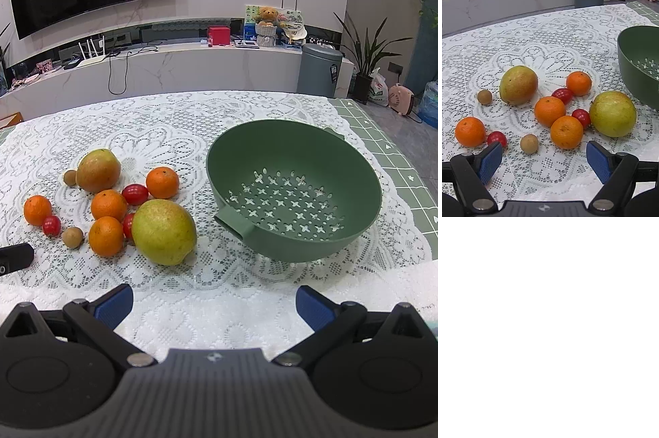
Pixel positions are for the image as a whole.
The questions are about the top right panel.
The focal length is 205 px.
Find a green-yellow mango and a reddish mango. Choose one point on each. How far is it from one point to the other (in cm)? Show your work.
Green-yellow mango: at (613, 113), depth ≈ 25.7 cm
Reddish mango: at (518, 84), depth ≈ 31.6 cm
Difference in the image plane ≈ 13.6 cm
Depth difference = 31.6 − 25.7 = 5.9 cm
Total distance = √(difference in the image plane² + depth difference²) = √(13.6² + 5.9²) = 14.8 cm
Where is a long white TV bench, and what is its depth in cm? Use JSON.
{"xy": [461, 4], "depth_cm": 138.6}
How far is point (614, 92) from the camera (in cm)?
27.2
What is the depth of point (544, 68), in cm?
41.9
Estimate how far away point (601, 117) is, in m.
0.264
